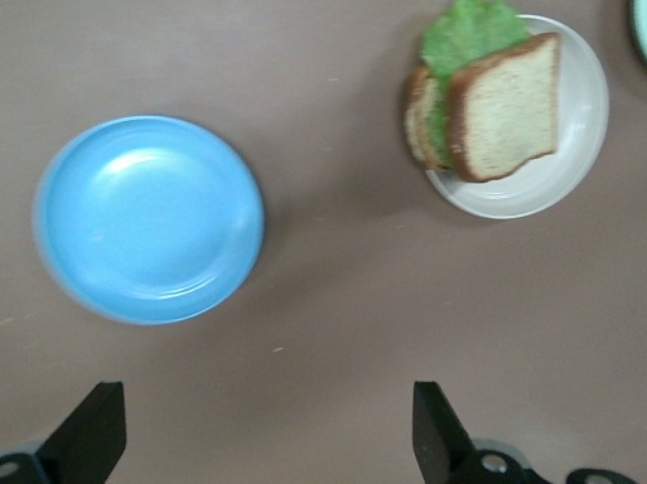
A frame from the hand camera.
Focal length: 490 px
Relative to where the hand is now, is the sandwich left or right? right
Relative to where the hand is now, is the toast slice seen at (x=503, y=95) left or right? right
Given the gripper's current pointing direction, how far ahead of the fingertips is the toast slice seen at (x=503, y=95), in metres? 0.268
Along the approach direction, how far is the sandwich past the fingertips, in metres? 0.259
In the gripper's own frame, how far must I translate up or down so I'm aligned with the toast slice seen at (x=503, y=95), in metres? 0.136 up
